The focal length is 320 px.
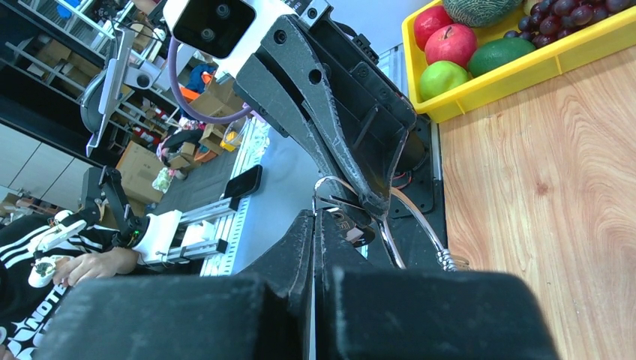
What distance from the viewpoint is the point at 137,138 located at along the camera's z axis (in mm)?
4286

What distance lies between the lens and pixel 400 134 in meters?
0.19

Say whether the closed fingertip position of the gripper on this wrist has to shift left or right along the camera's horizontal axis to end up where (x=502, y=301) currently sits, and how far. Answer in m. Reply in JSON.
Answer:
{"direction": "right", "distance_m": 0.025}

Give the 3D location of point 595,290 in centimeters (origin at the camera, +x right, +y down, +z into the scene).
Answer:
(26.8, 10.7, 30.4)

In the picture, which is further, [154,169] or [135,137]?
[135,137]

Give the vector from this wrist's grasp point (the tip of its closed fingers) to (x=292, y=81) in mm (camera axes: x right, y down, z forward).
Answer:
(-7, -73, 35)

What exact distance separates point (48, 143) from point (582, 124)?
14.794 ft

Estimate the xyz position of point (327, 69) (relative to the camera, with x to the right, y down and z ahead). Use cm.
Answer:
(0.7, -6.1, 18.1)

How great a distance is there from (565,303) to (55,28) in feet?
15.76

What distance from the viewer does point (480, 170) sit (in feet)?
1.44

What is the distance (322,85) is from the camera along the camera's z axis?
0.548ft

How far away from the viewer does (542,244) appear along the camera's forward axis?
1.145 feet

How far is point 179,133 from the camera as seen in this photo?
3355mm

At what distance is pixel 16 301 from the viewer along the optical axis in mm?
755

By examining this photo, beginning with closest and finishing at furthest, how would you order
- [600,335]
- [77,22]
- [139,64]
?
[600,335]
[139,64]
[77,22]

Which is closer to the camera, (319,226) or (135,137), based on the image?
(319,226)

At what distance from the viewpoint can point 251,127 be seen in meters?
0.97

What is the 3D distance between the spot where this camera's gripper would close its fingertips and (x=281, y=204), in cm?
55.2

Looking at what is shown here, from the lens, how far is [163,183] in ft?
11.97

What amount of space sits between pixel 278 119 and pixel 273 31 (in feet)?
0.16

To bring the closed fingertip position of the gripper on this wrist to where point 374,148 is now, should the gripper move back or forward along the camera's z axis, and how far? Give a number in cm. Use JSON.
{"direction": "forward", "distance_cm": 3.4}

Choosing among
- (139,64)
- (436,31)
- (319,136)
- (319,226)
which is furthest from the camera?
(139,64)

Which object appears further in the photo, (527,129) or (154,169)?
(154,169)

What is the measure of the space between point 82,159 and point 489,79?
4415 mm

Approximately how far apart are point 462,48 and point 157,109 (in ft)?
14.20

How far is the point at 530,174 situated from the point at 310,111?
350mm

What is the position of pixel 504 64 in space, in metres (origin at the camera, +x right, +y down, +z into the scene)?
(0.253, -0.152, 0.426)
